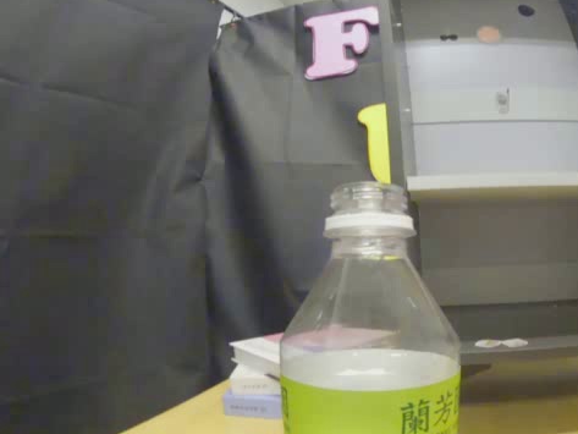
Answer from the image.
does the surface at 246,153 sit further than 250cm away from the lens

No

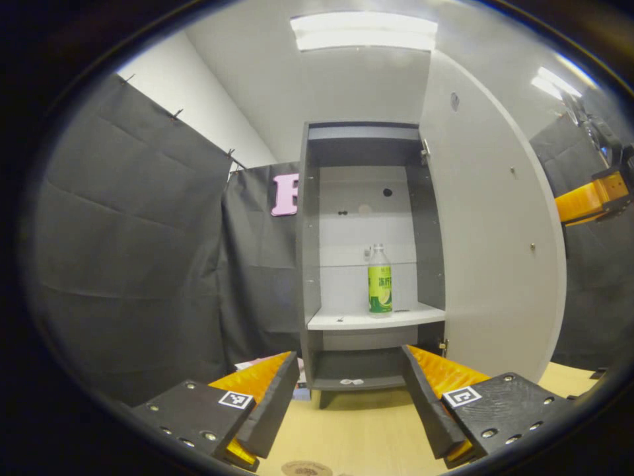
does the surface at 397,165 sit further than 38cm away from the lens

Yes

